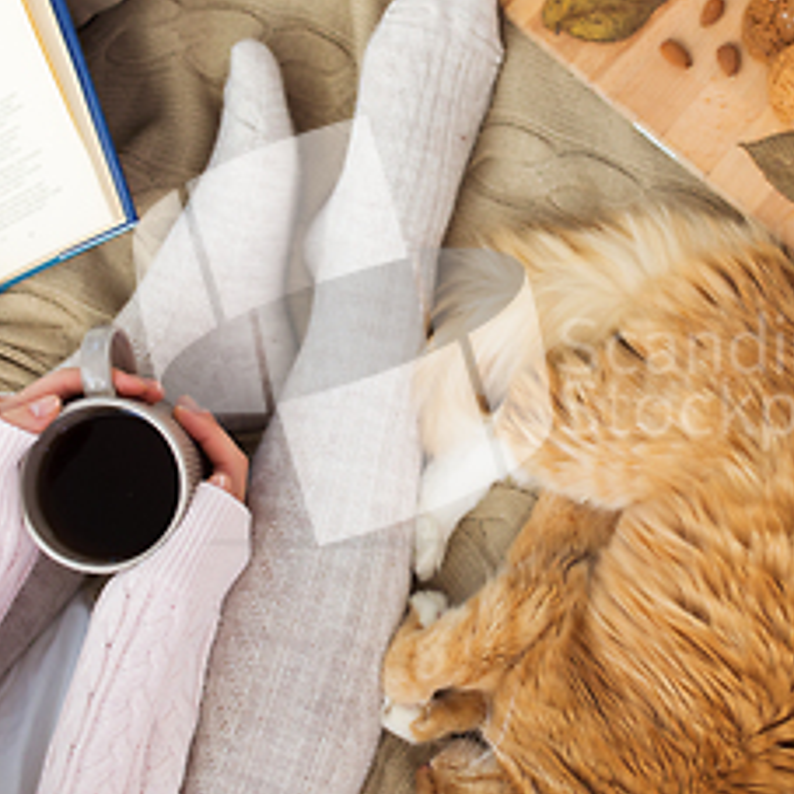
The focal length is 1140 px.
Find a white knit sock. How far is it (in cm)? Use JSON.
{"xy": [362, 442], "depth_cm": 64.7}
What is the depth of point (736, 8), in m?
0.665
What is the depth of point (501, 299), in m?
0.652
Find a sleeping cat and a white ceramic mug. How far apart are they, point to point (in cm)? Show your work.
Sleeping cat: at (666, 564), depth ~ 60.1 cm
White ceramic mug: at (110, 470), depth ~ 53.3 cm
Gap across the image ~ 27.2 cm
Depth gap = 60.1 - 53.3 = 6.8 cm
Straight-line distance = sqrt(gap across the image**2 + depth gap**2) = sqrt(27.2**2 + 6.8**2) = 28.0 cm
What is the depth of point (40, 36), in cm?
62.0
